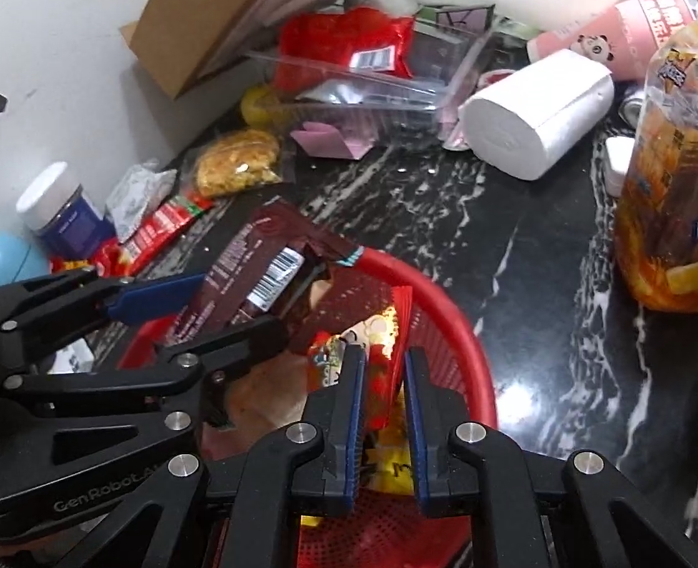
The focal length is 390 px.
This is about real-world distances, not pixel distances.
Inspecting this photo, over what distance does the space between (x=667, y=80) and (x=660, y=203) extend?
56 mm

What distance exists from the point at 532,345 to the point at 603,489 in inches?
5.63

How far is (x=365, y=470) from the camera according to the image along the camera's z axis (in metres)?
0.136

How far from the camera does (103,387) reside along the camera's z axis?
0.093 m

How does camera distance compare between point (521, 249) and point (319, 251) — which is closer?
point (319, 251)

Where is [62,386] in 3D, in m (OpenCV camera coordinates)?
(-0.085, 0.032, 0.088)

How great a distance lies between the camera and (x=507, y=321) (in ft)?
0.651

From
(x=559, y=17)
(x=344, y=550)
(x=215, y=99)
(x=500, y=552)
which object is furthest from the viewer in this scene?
(x=215, y=99)

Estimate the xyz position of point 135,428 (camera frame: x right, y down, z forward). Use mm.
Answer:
(-57, 39, 85)

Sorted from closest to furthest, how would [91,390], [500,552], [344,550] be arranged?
[500,552]
[91,390]
[344,550]

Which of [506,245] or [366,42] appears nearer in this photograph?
[506,245]

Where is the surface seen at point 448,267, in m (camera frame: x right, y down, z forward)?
(0.061, -0.010, 0.231)

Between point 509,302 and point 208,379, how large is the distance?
163 millimetres

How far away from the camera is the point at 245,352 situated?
13.3cm

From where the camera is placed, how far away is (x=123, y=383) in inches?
3.81

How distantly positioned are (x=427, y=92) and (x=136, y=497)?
1.010ft

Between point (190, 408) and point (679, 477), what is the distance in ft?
0.694

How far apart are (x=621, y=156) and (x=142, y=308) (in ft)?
1.017

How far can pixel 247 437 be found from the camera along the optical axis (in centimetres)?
14.3

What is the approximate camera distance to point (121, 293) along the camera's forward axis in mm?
147

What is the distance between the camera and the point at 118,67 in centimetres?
34.0

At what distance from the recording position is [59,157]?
0.318 metres

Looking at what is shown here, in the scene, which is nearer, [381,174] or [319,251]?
[319,251]
